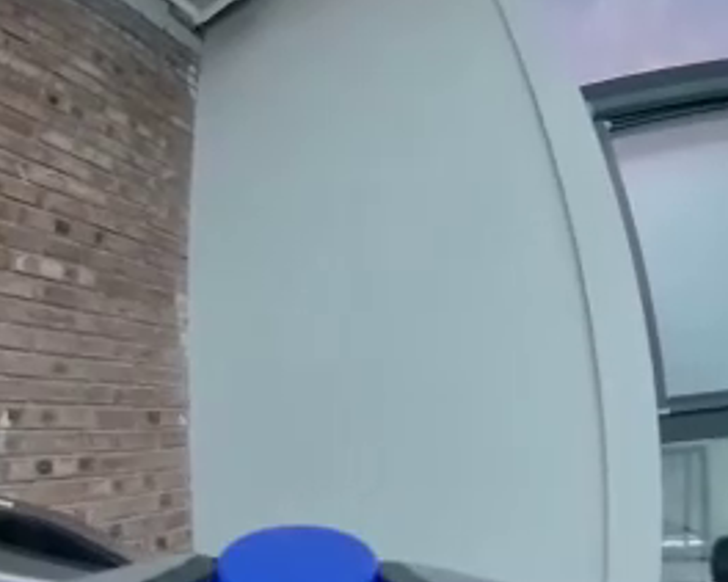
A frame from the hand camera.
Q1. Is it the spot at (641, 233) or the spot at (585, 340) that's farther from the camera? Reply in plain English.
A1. That would be the spot at (641, 233).

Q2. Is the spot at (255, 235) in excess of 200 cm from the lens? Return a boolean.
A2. False

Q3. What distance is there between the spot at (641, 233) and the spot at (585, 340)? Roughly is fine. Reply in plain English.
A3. That's roughly 50 cm.

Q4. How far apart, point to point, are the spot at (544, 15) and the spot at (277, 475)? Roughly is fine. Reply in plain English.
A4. 131 cm or so.

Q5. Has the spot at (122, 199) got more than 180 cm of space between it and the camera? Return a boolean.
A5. False

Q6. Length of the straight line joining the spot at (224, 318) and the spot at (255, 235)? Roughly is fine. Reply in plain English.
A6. It comes to 25 cm.

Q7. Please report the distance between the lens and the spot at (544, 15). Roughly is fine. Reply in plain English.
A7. Maybe 93 cm.

